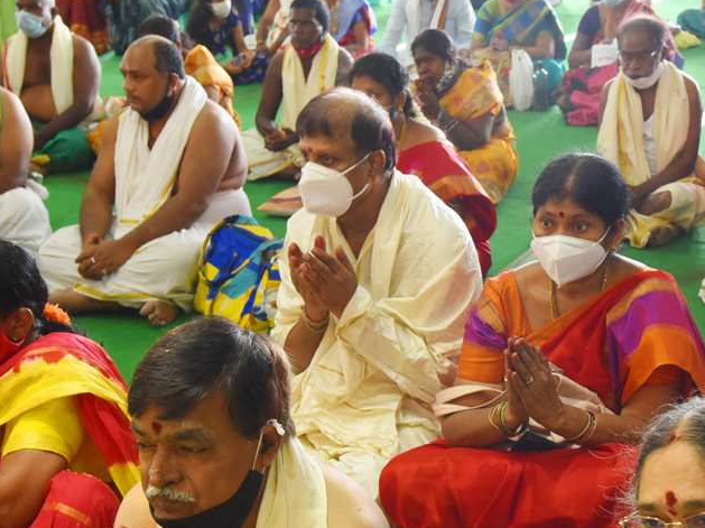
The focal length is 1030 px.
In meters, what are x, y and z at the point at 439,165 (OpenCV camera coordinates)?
(0.37, -0.41, 4.41)

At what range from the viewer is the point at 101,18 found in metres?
11.4

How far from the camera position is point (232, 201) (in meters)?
5.04

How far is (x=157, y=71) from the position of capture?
4724 mm

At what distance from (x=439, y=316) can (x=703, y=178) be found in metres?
3.21

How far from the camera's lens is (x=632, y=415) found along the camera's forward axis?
8.35 ft

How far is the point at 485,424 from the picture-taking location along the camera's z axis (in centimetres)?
267

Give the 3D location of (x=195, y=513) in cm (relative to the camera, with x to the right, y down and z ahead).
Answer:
(-24, 39, 158)

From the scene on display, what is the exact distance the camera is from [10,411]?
2.39 m

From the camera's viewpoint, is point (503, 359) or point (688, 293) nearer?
point (503, 359)

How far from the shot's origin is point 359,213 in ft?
10.7

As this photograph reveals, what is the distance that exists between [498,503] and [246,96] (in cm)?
724

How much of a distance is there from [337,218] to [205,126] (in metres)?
1.71

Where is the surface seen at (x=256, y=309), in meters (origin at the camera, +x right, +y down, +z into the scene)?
(-0.39, 0.19, 4.22)

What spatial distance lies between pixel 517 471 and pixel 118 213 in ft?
9.57

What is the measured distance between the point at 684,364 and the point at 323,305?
1014 millimetres

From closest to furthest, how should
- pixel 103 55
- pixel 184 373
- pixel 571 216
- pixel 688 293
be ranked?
pixel 184 373 < pixel 571 216 < pixel 688 293 < pixel 103 55

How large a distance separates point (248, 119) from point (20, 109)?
10.4ft

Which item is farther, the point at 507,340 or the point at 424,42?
the point at 424,42

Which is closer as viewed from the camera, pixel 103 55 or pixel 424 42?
pixel 424 42

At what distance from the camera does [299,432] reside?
10.4ft

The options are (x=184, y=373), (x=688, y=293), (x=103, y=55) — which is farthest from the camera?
(x=103, y=55)

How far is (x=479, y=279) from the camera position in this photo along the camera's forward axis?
10.8 feet
